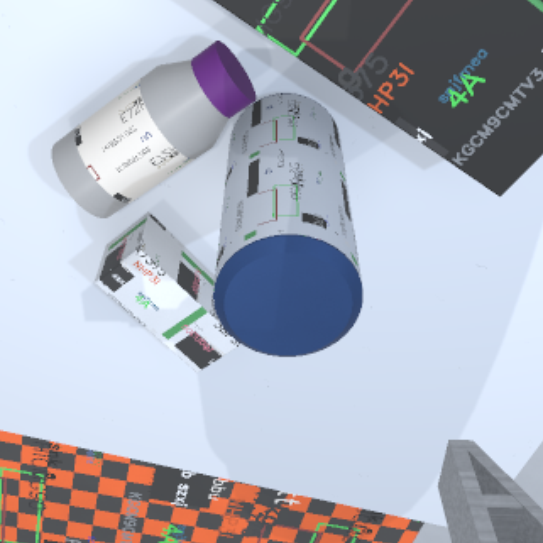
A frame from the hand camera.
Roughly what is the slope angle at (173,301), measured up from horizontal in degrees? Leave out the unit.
0
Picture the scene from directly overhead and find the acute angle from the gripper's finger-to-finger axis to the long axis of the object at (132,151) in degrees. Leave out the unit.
37
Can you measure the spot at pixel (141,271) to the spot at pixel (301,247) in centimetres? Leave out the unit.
14
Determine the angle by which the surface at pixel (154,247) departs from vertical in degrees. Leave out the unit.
0
